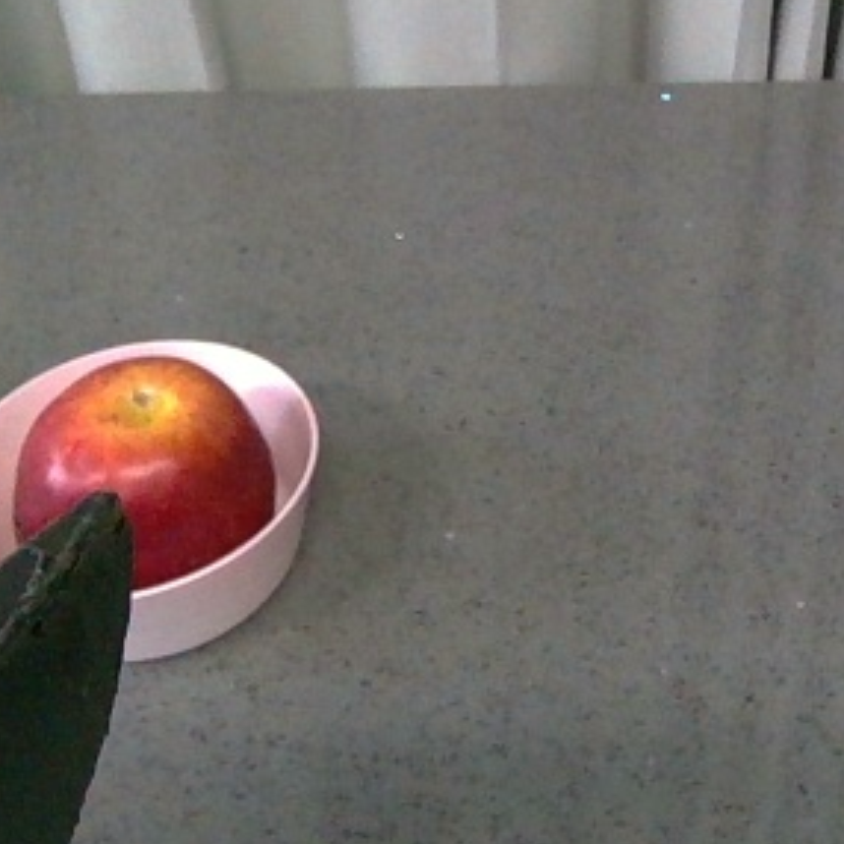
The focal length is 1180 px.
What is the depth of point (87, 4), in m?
0.690
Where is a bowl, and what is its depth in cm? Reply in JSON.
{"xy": [181, 615], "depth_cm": 35.3}
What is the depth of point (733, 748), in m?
0.340
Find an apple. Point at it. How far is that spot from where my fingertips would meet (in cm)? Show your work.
Where the fingertips would meet: at (612, 526), depth ≈ 10.0 cm
Apple: at (154, 432), depth ≈ 34.9 cm
Forward = object depth - fingertip depth = 34.9 - 10.0 = 24.9 cm
Right of the fingertips ≈ -11.6 cm
Down from the fingertips ≈ 2.8 cm
Distance = √(forward² + right² + down²) = √(24.9² + (-11.6)² + 2.8²) = 27.6 cm
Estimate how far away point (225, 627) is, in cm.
37.0
